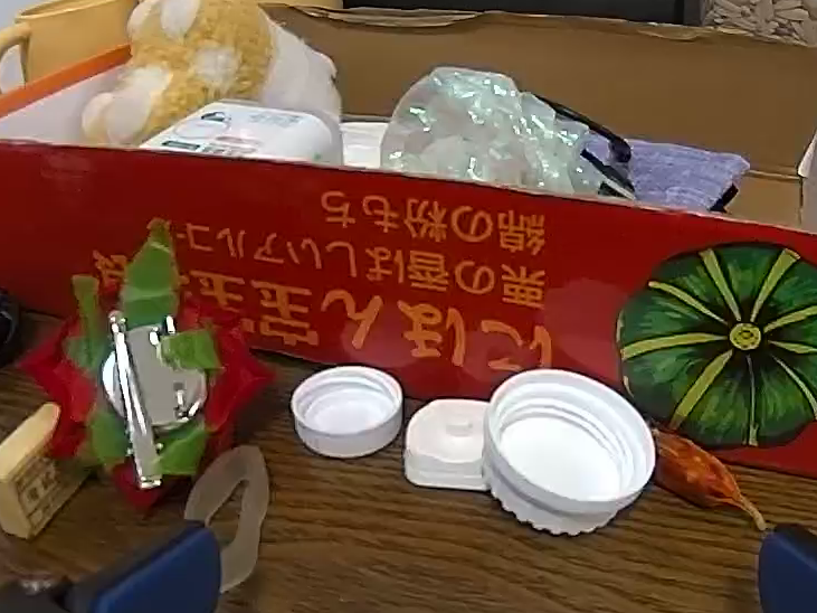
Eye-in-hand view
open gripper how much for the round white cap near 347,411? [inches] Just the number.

1.2

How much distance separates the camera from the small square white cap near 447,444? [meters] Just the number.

0.208

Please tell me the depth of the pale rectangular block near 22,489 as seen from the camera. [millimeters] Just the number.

180

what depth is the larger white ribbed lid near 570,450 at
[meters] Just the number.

0.190

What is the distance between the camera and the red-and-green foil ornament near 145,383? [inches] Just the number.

7.6

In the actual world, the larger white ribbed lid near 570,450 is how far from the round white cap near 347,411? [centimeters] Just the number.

6.3

